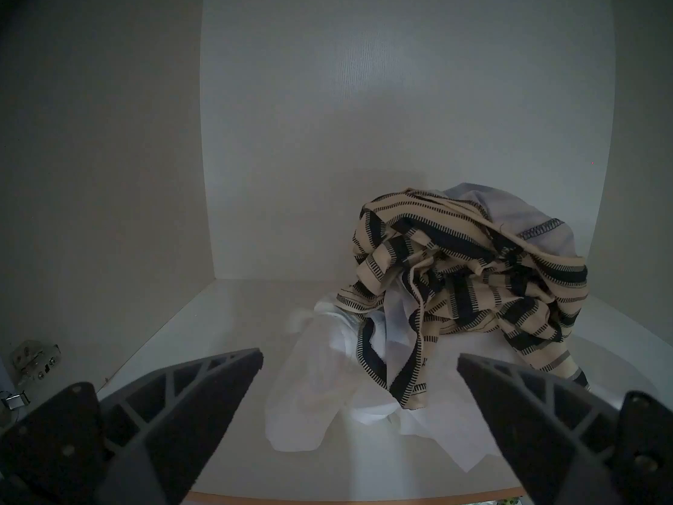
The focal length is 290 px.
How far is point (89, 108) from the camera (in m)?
0.28
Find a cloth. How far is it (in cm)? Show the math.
Pixel: (466, 274)
Endpoints: (346, 311), (585, 265)
Size in the image = √((585 − 346)² + (311 − 265)²) = 243 px
True size ≈ 20.4 cm
Depth = focal length × true size ÷ size in the image = 290 × 20.4 ÷ 243 = 24.3 cm
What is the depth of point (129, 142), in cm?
36.5
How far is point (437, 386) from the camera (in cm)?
24.0
